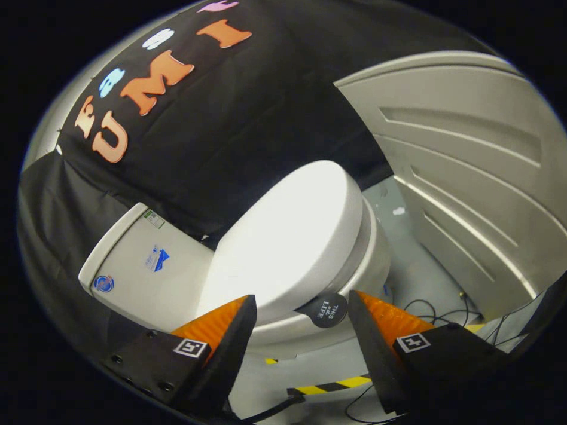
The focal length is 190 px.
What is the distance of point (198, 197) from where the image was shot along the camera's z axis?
3.948 feet

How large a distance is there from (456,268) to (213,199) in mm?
1301

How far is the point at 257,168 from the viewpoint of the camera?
43.39 inches

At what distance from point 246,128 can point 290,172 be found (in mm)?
401

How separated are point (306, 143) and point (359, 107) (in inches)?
28.95

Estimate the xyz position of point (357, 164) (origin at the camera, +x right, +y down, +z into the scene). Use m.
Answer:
(0.458, -0.353, 1.114)

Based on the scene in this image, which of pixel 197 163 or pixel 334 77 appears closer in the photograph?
pixel 334 77

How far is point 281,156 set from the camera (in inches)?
41.75

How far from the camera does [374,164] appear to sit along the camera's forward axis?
1110 mm

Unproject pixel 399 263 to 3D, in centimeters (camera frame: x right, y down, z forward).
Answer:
(37.6, 19.3, 52.4)

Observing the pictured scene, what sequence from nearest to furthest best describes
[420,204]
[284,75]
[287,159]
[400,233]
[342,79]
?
1. [342,79]
2. [420,204]
3. [400,233]
4. [284,75]
5. [287,159]

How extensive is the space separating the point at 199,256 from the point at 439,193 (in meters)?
0.67

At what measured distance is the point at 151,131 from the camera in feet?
2.76

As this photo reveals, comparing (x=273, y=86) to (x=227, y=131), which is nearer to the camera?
(x=273, y=86)

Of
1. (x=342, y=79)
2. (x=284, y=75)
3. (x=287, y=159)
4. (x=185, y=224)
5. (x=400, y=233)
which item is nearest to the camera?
(x=342, y=79)

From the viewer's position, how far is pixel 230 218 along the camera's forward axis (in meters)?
1.35

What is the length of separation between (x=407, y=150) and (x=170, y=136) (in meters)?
1.14

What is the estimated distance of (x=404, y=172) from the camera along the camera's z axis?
356mm

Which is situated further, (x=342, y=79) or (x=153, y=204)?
(x=153, y=204)

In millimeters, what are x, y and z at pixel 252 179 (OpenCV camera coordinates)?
(-193, -229, 1149)

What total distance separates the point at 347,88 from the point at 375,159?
37.50 inches

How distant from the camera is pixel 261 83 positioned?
75.5 cm

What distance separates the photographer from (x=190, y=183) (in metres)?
1.12
